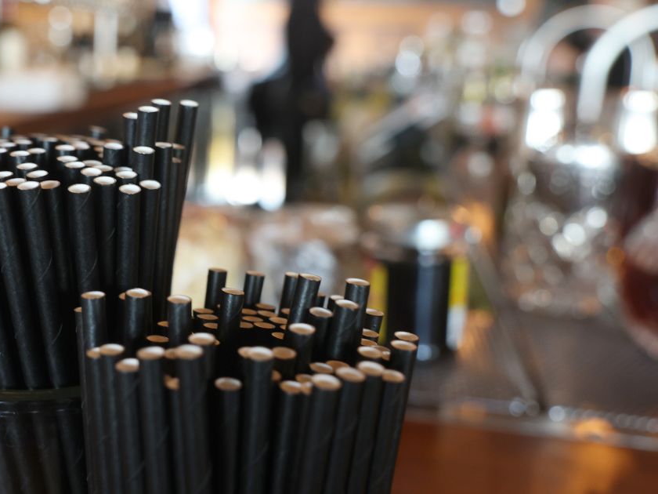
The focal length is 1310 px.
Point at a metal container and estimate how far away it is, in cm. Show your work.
Location: (417, 273)
Endpoints: (399, 203), (440, 356)
Span in the image = sqrt((440 - 399)^2 + (356 - 203)^2) = 158 px
Real span ≈ 8.3 cm
Distance from the camera = focal length * real span / span in the image = 1310 * 8.3 / 158 = 68.8 cm
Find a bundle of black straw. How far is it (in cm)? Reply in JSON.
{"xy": [19, 241], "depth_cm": 33.6}
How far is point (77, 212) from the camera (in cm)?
33.2
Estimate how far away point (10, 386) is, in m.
0.348
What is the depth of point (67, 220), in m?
0.338
